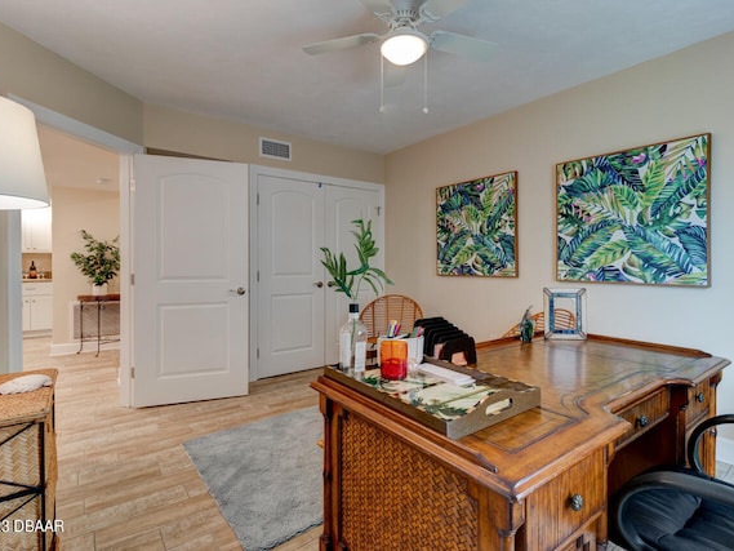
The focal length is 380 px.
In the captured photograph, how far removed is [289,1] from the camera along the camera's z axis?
1.91 metres

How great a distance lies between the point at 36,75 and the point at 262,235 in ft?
6.38

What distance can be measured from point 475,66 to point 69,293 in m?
5.88

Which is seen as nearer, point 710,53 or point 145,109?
point 710,53

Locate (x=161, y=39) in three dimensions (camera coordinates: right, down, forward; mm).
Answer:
(-1196, -1378, 2247)

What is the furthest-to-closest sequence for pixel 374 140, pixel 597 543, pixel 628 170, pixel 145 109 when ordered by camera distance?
pixel 374 140 → pixel 145 109 → pixel 628 170 → pixel 597 543

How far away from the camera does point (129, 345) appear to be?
10.1ft

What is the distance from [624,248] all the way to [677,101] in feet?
3.07

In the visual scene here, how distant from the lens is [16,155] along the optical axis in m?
1.14

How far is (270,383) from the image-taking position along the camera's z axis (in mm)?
3759

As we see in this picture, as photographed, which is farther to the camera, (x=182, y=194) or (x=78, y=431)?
(x=182, y=194)

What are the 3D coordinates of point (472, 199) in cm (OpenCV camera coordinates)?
(98, -71, 351)

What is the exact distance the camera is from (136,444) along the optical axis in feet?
8.21

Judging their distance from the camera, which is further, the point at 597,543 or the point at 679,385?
the point at 679,385

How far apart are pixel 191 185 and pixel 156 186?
26cm

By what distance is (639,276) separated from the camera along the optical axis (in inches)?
97.0

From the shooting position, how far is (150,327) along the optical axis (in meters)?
3.09

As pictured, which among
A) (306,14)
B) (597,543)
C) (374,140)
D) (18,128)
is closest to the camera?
(597,543)

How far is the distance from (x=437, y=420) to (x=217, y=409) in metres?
2.73

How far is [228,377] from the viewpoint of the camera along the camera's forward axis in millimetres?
3361

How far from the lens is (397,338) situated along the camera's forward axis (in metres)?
1.22

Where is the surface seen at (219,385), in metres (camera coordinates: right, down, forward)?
(-1.28, 0.95, 3.33)

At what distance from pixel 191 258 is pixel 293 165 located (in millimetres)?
1427
